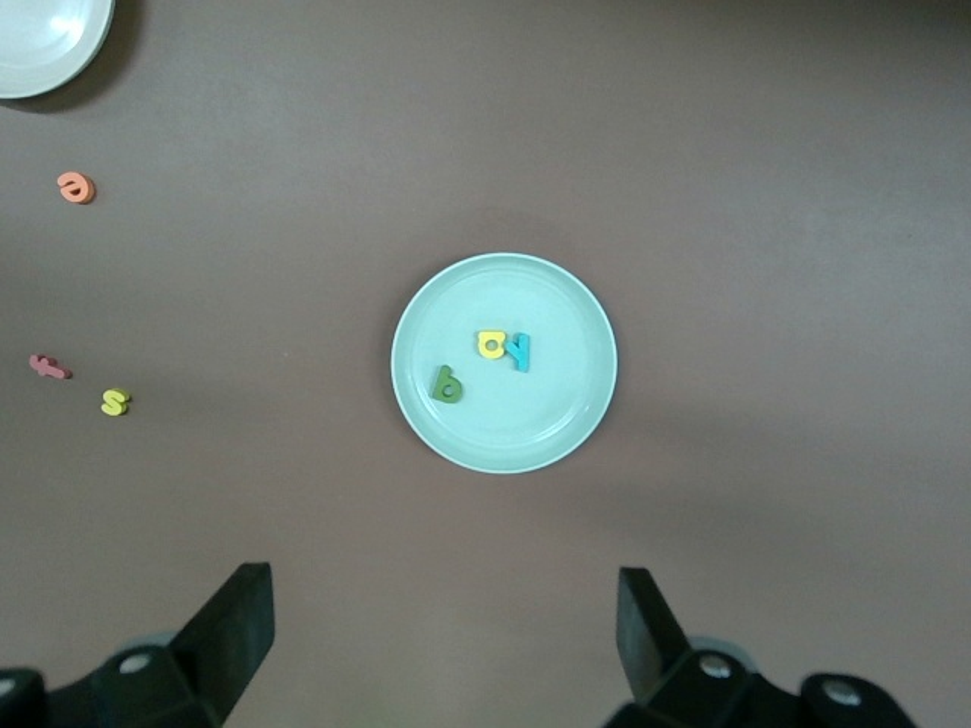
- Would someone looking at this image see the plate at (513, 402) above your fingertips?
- Yes.
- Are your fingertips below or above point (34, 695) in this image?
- The fingertips appear above point (34, 695) in the image.
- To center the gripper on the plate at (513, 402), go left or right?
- Pretty sure it's right.
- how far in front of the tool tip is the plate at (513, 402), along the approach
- About 37.9cm.
